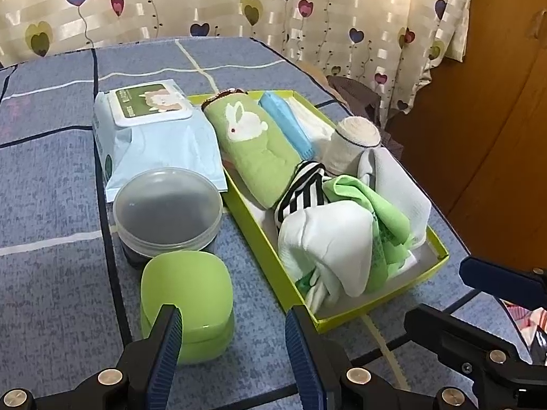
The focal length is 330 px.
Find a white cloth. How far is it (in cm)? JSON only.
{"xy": [328, 240], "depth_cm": 17.2}
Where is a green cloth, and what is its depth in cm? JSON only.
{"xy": [252, 140], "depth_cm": 24.1}
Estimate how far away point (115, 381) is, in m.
0.074
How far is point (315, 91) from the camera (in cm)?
39.8
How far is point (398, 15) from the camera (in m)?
0.597
